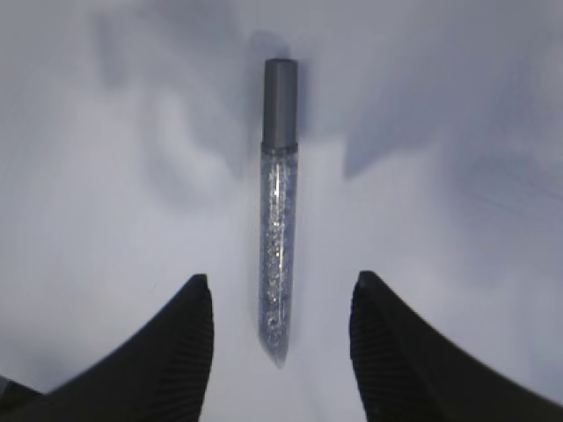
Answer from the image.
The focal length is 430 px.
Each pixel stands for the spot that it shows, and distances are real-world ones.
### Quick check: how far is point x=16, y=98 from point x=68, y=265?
~7.1 cm

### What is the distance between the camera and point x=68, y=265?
~18.8 cm

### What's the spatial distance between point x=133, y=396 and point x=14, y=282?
~15.9 cm

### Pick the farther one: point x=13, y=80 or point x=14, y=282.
Point x=14, y=282

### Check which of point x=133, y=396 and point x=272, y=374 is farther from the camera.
Point x=272, y=374

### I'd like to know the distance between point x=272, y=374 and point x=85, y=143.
~13.2 cm

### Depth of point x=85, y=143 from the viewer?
~16.8 cm

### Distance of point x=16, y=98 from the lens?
~16.3 cm

